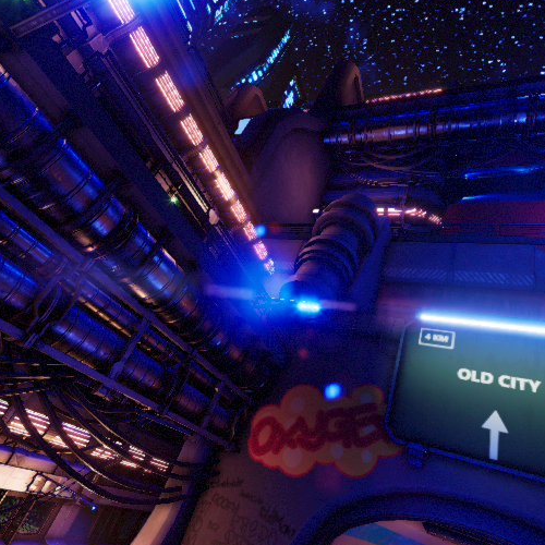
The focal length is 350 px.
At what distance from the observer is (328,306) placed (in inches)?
583

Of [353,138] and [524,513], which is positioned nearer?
[524,513]

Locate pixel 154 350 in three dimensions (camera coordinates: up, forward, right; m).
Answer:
(-2.82, 12.48, -4.18)

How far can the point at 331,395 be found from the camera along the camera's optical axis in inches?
616

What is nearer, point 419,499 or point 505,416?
point 505,416

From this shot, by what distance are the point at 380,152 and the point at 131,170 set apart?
110 ft

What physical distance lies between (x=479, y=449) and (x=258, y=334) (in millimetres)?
9402

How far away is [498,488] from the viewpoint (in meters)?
11.3

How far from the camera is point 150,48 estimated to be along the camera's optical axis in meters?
15.1

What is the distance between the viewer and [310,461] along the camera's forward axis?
14163mm

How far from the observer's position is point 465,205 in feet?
109

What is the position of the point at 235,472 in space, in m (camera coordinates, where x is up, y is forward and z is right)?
(-8.98, 15.03, -1.61)

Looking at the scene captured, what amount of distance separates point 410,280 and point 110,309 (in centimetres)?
1613

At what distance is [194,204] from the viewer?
61.2 ft

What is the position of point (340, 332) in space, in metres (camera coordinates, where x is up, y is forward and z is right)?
(-3.16, 17.54, 3.53)

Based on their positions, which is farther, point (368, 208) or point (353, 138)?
point (353, 138)

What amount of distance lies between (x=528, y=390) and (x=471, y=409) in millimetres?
2163

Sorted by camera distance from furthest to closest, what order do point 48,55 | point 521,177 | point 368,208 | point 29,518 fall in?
point 521,177 → point 368,208 → point 29,518 → point 48,55

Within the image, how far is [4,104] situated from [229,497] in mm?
15153

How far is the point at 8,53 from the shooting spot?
750cm

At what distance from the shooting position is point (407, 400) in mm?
13685

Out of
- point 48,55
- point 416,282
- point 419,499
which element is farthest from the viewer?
point 416,282

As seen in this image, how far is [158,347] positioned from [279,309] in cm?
832
